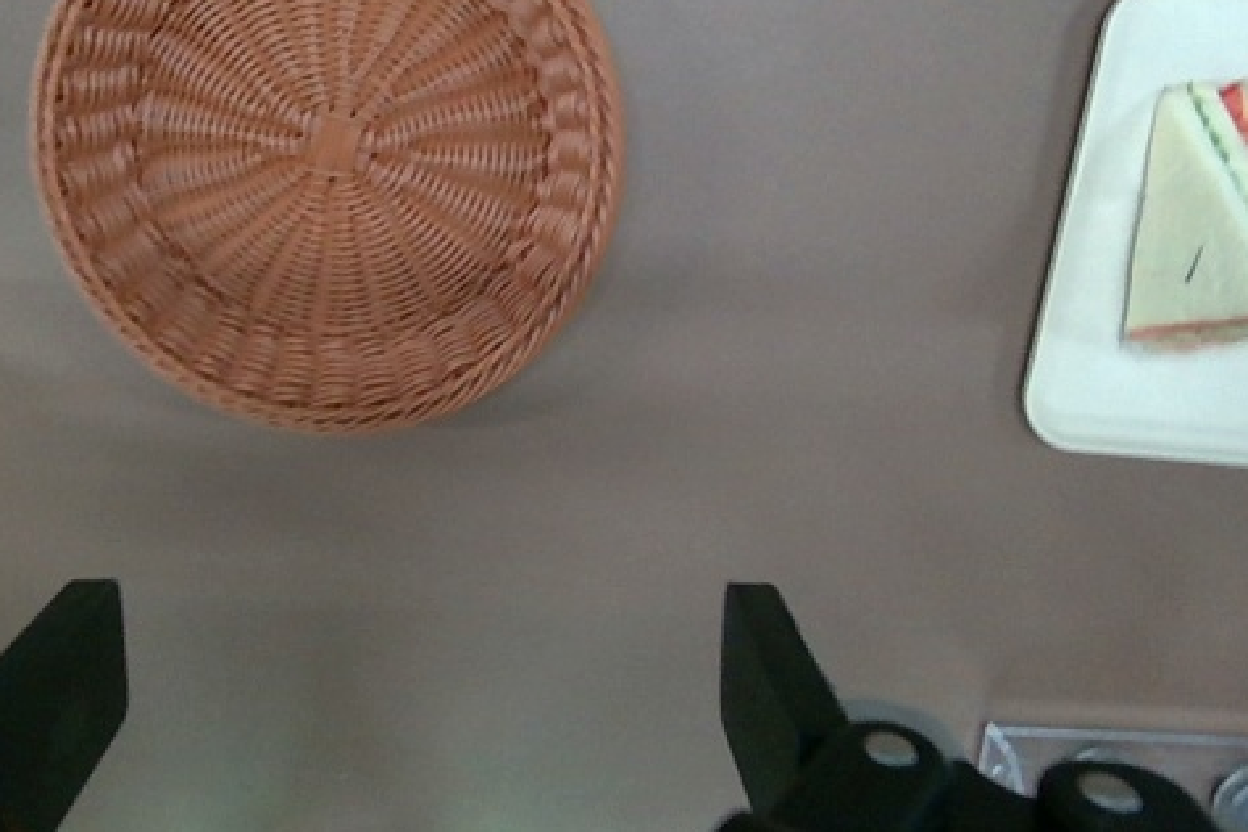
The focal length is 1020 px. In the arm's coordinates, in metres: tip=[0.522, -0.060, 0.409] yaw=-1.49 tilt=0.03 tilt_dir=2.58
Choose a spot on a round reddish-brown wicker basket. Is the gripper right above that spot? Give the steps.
Round reddish-brown wicker basket: at (327, 119)
Spot straight below the gripper: (494, 229)
Gap right in the image ≈ -0.088 m
Gap up in the image ≈ 0.059 m
Image right, in the arm's axes = (cos(yaw), sin(yaw)) = (cos(-1.49), sin(-1.49)) = (0.081, -0.997)
Image up, in the arm's axes = (-sin(yaw), cos(yaw)) = (0.997, 0.081)
Move = gap right × image right + gap up × image up = -0.088 × (0.081, -0.997) + 0.059 × (0.997, 0.081) = (0.052, 0.093) m
Goal = tip + move = (0.522, -0.060) + (0.052, 0.093) = (0.574, 0.033) m
Length of the move = √(0.052² + 0.093²) = 0.107 m
Lined up (within 0.02 m)? 0.107 ≥ 0.02, so no
